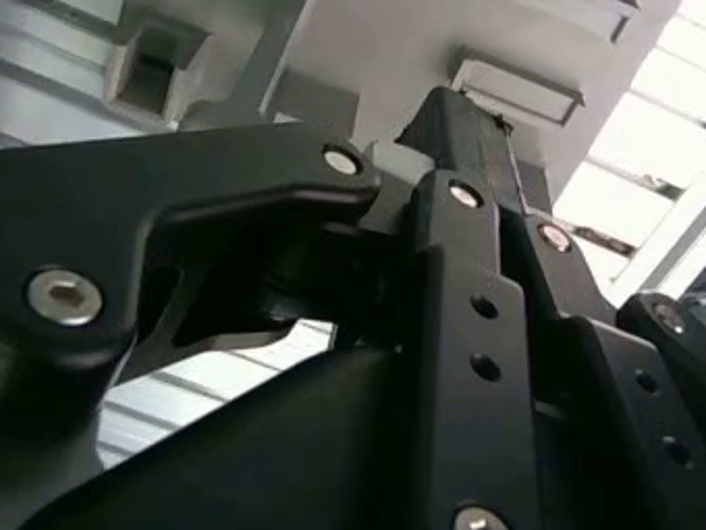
Quick one: depth of the spot at <119, 73>, in cm? Roughly is fine. Answer: around 33 cm
How far back from the lens is the spot at <262, 335>, in cm? Roughly is fine. Answer: around 11 cm
the depth at the spot at <275, 454>, in cm? Roughly is fine. Answer: around 7 cm
How much farther from the viewer is the spot at <561, 94> than the spot at <401, 273>, in cm? Roughly is fine. Answer: around 24 cm
